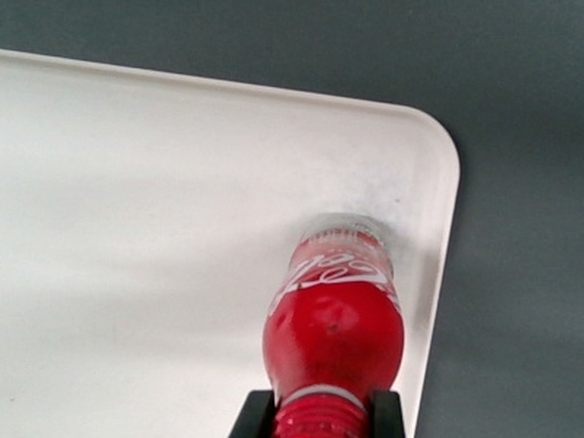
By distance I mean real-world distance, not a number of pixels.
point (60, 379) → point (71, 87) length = 174 millimeters
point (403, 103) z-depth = 304 millimeters
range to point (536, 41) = 290 millimeters
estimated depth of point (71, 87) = 328 millimeters
